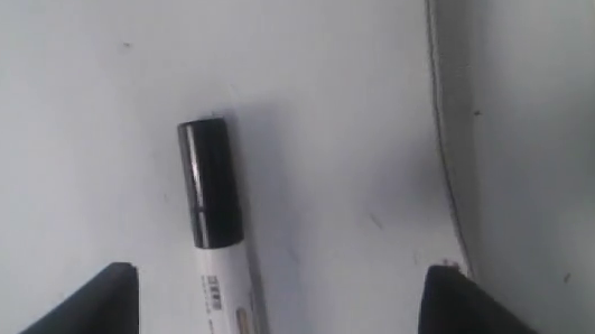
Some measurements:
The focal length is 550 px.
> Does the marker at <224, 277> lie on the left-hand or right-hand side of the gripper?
left
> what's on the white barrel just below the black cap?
small dark printed markings
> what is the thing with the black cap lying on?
a pale, whitish surface
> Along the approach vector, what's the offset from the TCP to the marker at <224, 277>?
approximately 1.3 in
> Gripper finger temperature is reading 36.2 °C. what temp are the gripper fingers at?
The gripper fingers are at 36.2 °C.
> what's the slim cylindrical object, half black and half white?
a marker pen
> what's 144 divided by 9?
16
